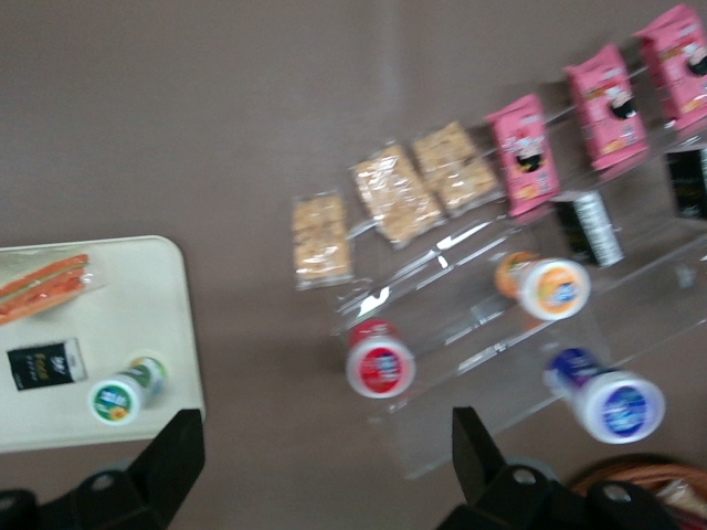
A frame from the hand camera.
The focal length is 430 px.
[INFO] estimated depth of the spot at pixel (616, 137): 469mm
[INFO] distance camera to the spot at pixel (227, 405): 568mm
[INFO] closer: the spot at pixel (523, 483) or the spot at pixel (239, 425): the spot at pixel (523, 483)
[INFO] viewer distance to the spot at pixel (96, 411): 475mm
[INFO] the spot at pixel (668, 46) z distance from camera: 457mm
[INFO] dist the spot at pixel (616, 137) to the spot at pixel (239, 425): 583mm
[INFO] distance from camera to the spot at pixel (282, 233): 539mm
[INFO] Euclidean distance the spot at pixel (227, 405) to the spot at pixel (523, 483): 539mm
